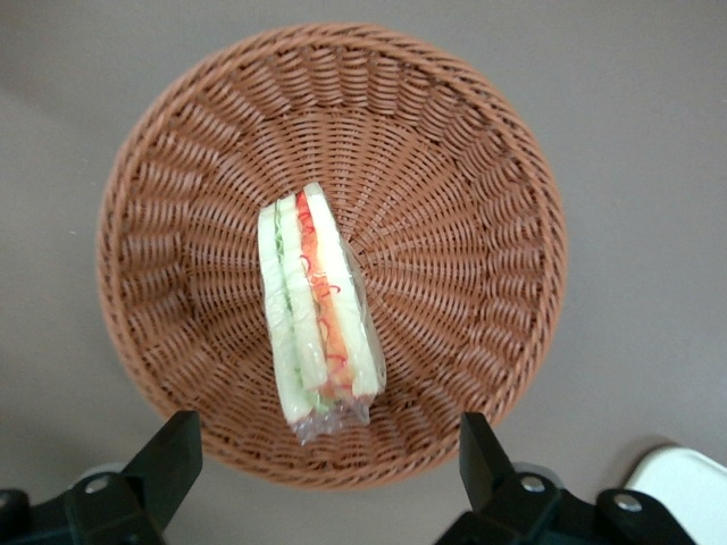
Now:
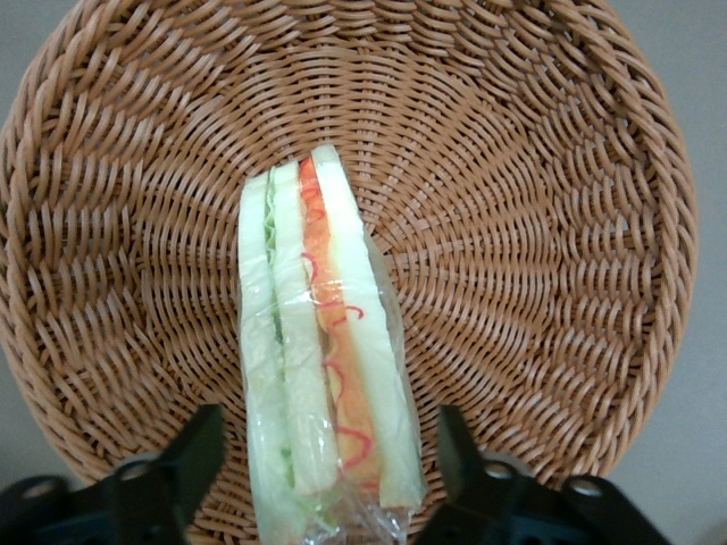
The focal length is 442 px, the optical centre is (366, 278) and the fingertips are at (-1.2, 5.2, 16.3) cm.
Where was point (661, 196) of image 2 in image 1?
[537, 203]
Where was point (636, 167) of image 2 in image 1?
[522, 184]
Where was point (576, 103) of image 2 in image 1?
[480, 143]
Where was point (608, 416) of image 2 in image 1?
[518, 355]
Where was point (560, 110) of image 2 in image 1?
[472, 147]
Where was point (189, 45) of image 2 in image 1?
[218, 123]
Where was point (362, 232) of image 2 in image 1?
[339, 239]
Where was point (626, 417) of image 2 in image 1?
[529, 355]
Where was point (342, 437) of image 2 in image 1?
[329, 359]
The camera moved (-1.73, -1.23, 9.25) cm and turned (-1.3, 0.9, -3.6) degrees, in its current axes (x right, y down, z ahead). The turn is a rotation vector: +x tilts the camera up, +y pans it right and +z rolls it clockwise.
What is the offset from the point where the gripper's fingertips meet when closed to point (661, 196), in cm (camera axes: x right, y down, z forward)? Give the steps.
Match in image 1: (537, 203)
Lens distortion: small
Without the rotation = (537, 203) rotated by (1.3, -0.9, 3.6) degrees = (534, 204)
Shift in x = 534 - 661 = -127 px
Pixels from centre = 534 - 366 = 168 px
Depth = (focal length · move right - pixels from centre · move ahead) / shift = (442 · (-1.73) - 168 · 9.25) / (-127) = (-764.66 - 1554) / (-127) = -2318.66 / (-127) = 18.3 cm
Right of the camera = (x - centre x) · depth / focal length = (661 - 366) · 18.3 / 442 = 12.2 cm
Down from the camera = (y - centre y) · depth / focal length = (196 - 278) · 18.3 / 442 = -3.4 cm
Offset = (right, down, depth) - fingertips = (12.2, -3.4, 18.3) - (-1.2, 5.2, 16.3) = (13.4, -8.6, 2.0) cm
Would the fingertips close on that exact spot? no
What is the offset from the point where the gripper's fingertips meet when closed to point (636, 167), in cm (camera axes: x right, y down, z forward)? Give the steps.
Match in image 1: (522, 184)
Lens distortion: small
Without the rotation = (522, 184) rotated by (1.3, -0.9, 3.6) degrees = (521, 184)
Shift in x = 521 - 636 = -115 px
Pixels from centre = 521 - 366 = 155 px
Depth = (focal length · move right - pixels from centre · move ahead) / shift = (442 · (-1.73) - 155 · 9.25) / (-115) = (-764.66 - 1433.75) / (-115) = -2198.41 / (-115) = 19.1 cm
Right of the camera = (x - centre x) · depth / focal length = (636 - 366) · 19.1 / 442 = 11.7 cm
Down from the camera = (y - centre y) · depth / focal length = (167 - 278) · 19.1 / 442 = -4.8 cm
Offset = (right, down, depth) - fingertips = (11.7, -4.8, 19.1) - (-1.2, 5.2, 16.3) = (12.9, -10.0, 2.8) cm
Would the fingertips close on that exact spot? no
